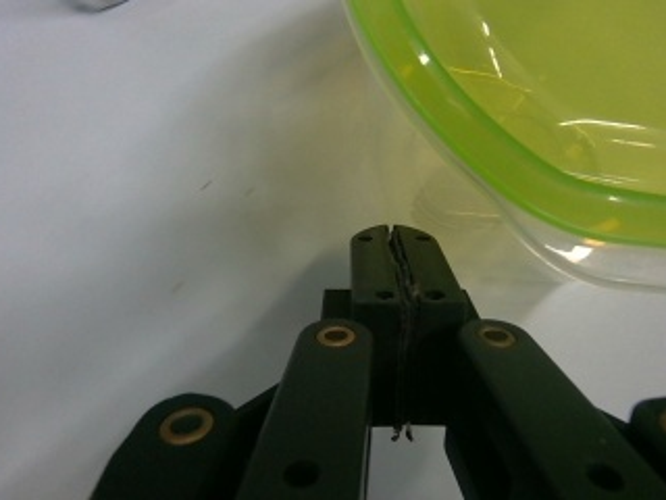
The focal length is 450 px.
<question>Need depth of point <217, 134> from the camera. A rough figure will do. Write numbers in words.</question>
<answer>twelve centimetres</answer>
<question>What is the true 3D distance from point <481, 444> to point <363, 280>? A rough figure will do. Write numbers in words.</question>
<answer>three centimetres</answer>
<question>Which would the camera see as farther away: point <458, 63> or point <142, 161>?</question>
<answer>point <458, 63></answer>
